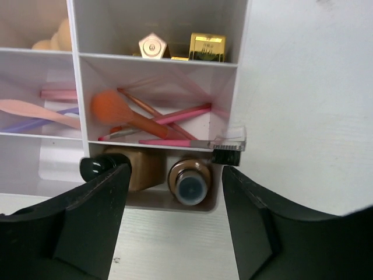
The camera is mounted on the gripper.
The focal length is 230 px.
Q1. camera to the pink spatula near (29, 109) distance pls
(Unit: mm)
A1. 192 mm or so.

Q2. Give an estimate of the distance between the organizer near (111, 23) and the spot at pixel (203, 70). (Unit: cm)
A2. Looks like 8.3 cm.

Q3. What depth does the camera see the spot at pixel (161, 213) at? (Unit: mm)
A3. Its depth is about 239 mm.

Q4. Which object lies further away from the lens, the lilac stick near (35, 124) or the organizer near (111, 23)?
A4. The lilac stick is the farther one.

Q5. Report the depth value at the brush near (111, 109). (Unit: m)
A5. It's about 0.148 m away.

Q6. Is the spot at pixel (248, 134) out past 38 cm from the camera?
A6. nope

